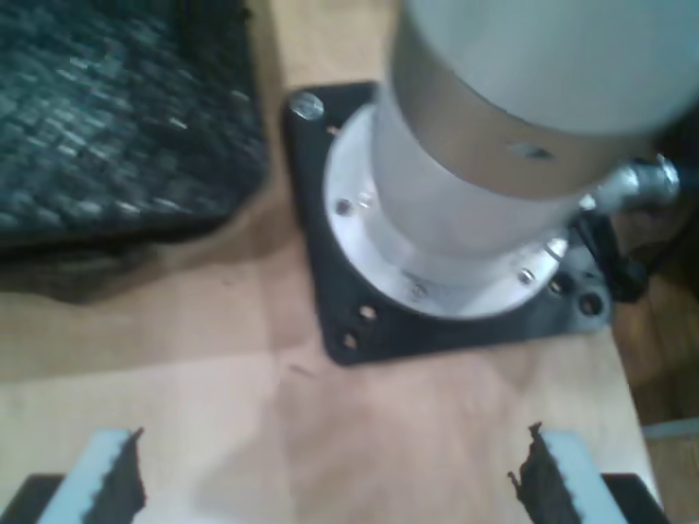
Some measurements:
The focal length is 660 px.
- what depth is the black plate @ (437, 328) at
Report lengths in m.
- 0.310 metres from the camera.
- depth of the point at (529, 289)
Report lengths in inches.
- Roughly 12.2 inches from the viewpoint.
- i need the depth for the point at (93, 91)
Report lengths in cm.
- The depth is 24.0 centimetres.
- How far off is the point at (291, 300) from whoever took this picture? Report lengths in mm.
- The depth is 327 millimetres.
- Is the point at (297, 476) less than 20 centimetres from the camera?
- no
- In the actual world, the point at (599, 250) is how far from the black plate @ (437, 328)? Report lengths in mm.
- 106 millimetres or so.
